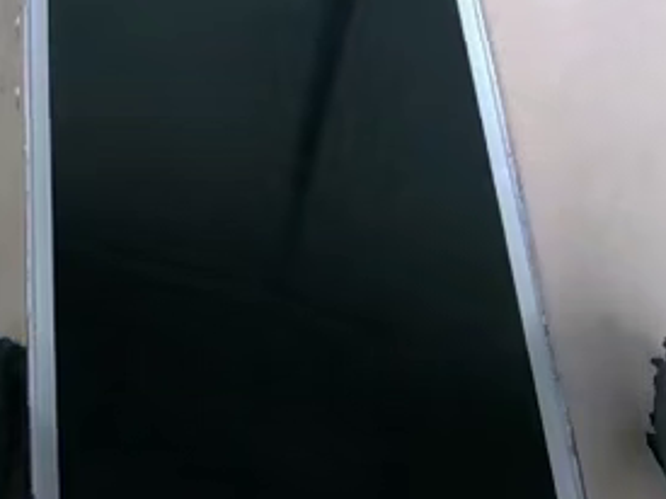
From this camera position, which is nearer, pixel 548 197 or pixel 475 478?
pixel 475 478

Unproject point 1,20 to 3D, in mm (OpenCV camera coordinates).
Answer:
(-42, -29, 120)

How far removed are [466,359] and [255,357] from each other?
0.072 feet

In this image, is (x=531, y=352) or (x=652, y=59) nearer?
(x=531, y=352)

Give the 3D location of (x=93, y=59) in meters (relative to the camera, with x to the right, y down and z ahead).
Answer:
(-0.028, -0.022, 0.112)

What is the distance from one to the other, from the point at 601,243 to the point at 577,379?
18 mm

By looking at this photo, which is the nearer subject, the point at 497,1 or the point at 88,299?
the point at 88,299

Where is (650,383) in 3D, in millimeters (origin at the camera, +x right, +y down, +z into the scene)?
(36, 15, 111)

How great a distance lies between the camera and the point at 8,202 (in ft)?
0.359

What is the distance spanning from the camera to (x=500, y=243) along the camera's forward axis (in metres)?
0.108

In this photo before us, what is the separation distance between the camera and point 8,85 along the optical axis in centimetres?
11.6

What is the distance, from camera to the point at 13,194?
11.0 centimetres

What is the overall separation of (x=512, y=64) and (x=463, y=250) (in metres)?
0.033

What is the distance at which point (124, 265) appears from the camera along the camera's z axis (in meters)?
0.099

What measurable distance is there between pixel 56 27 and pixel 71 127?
0.047 ft

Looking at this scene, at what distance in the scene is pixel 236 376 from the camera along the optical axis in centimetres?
9.5

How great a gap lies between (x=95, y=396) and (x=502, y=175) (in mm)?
52

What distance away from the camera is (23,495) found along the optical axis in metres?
0.088

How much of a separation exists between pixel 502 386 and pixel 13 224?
0.058m

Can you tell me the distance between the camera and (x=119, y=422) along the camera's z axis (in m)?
0.089

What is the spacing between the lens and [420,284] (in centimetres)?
10.4
